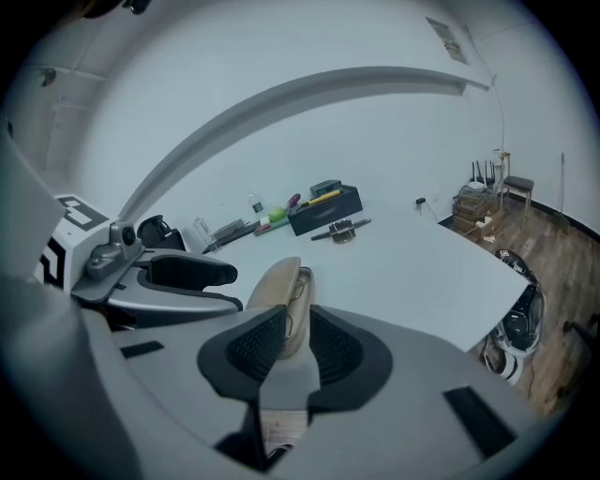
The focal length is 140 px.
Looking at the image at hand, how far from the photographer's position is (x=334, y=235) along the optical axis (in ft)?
1.133

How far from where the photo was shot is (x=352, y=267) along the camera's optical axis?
0.813ft

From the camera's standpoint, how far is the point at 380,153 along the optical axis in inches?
33.31

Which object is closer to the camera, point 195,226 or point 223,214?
point 195,226

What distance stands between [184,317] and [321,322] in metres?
0.088

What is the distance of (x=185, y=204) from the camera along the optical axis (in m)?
0.927

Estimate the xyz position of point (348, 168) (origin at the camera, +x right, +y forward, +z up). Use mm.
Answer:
(335, 893, 474)

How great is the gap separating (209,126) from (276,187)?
0.590 m

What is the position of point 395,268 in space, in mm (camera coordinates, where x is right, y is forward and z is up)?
(155, 201, -52)

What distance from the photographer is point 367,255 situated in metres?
0.257

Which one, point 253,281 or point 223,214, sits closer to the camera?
point 253,281

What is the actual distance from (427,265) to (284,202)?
904 mm

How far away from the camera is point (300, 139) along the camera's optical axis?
2.646 feet

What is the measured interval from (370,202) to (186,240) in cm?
139.5

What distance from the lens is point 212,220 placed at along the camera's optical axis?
3.271 ft

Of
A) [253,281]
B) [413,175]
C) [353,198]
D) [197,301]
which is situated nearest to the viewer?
[197,301]

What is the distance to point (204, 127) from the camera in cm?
63.6

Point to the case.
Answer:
[280,281]
